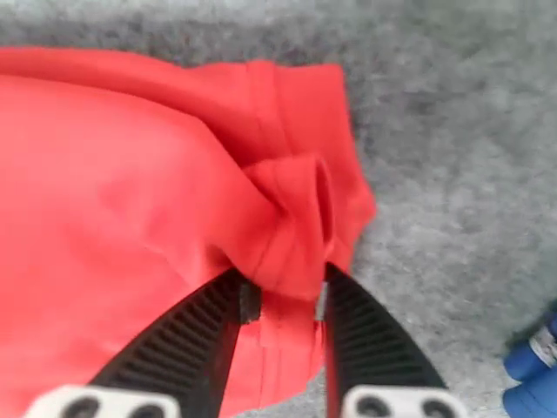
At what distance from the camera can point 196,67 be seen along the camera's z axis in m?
0.12

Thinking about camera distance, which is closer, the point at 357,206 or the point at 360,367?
the point at 360,367

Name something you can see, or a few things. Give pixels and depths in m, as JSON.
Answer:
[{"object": "red shirt", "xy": [130, 191], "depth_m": 0.127}]

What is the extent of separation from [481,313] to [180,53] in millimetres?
161

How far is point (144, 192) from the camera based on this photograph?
0.416ft

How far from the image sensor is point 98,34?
0.12 m

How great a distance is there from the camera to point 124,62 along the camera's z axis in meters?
0.11

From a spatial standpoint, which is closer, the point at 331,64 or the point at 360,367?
the point at 360,367

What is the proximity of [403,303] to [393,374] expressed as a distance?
9.5cm

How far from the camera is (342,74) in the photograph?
0.12m

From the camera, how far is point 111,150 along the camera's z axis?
0.12 m

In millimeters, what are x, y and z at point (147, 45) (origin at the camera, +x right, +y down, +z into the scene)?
(-42, -50, 119)

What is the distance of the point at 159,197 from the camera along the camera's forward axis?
0.418 feet

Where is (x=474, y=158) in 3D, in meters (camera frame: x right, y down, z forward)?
(0.064, -0.018, 0.134)

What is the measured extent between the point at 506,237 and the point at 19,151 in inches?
6.76

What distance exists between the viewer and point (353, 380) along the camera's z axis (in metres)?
0.08

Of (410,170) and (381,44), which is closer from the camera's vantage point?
(381,44)

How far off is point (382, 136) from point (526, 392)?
0.13m
